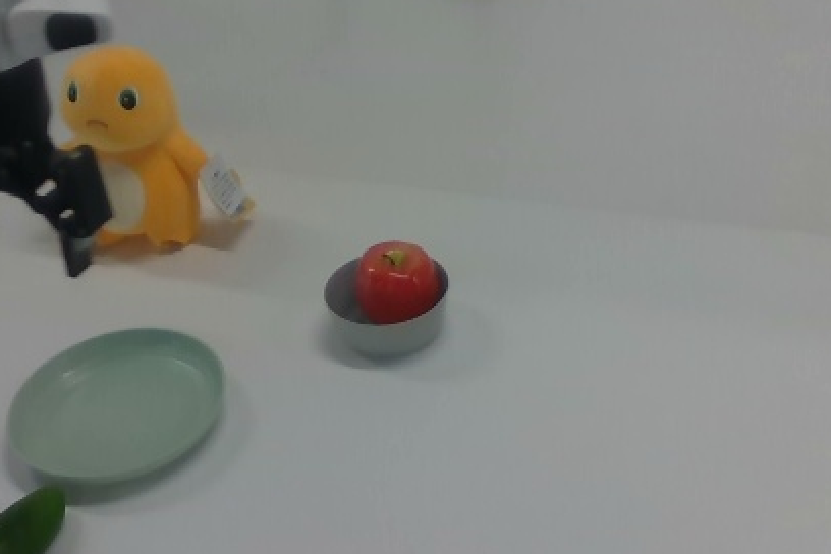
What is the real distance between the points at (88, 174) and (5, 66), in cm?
9.4
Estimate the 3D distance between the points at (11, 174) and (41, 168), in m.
0.022
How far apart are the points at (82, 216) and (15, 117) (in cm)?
8.0
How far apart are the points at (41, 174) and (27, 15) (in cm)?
11.7
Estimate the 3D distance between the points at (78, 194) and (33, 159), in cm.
3.9
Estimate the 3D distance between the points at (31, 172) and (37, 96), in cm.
5.3
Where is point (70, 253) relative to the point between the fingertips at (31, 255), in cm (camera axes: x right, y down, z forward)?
3.6, -0.2, -4.1
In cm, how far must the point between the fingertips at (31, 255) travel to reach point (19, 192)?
7.7
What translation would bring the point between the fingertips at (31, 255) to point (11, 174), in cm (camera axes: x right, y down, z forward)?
0.2, -5.6, -7.3
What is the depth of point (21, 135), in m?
0.811
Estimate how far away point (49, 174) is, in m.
0.850
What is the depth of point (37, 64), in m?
0.808
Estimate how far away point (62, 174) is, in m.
0.813
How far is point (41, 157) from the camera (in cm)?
82.5
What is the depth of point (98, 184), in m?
0.836
